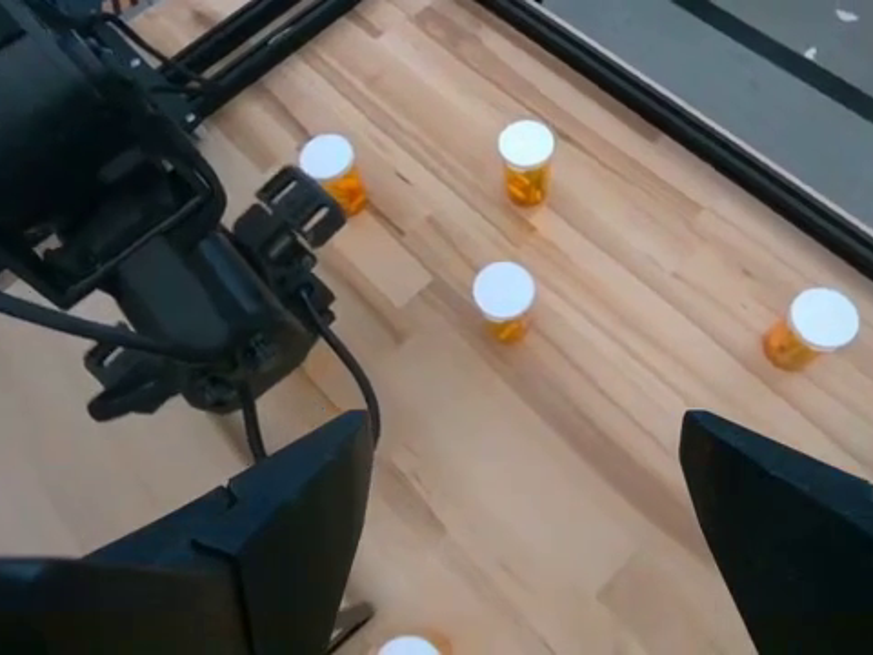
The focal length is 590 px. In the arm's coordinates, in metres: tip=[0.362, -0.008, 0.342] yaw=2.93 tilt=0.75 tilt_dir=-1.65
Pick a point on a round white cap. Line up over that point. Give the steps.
Round white cap: at (524, 139)
Going straight down, the gripper lands at: (554, 535)
Error right in the picture ≈ -0.009 m
Error up in the picture ≈ 0.303 m
Picture right, in the arm's axes = (cos(yaw), sin(yaw)) = (cos(2.93), sin(2.93)) = (-0.978, 0.210)
Picture up, in the arm's axes = (-sin(yaw), cos(yaw)) = (-0.210, -0.978)
Move = error right × picture right + error up × picture up = -0.009 × (-0.978, 0.210) + 0.303 × (-0.210, -0.978) = (-0.055, -0.298) m
Goal = tip + move = (0.362, -0.008) + (-0.055, -0.298) = (0.307, -0.306) m
Distance to move = √((-0.055)² + (-0.298)²) = 0.303 m
Lined up before moving (within 0.02 m)? 0.303 ≥ 0.02, so no
